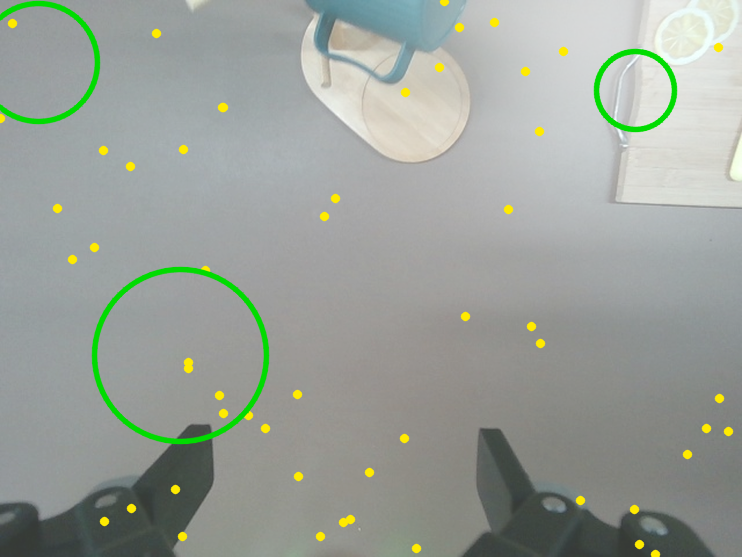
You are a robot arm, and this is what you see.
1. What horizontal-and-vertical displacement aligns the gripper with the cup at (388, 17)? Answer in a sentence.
In its own frame, the gripper should go toward the cup at (388, 17) by 1.9cm to the right and 22.2cm up.
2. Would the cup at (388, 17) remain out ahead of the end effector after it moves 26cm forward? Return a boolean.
False
